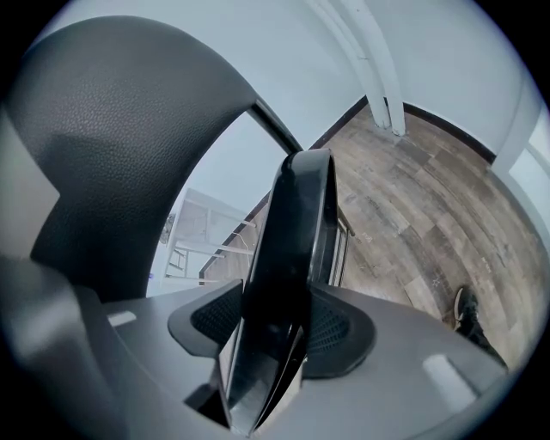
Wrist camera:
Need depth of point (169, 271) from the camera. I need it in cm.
Approximately 116.6 centimeters.

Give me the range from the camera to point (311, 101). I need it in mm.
It's about 738 millimeters away.

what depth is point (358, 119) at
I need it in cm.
Roughly 81.0 centimeters from the viewpoint.

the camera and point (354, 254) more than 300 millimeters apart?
yep

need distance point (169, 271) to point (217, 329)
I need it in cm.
roughly 162.6 centimeters

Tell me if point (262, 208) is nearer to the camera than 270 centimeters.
yep

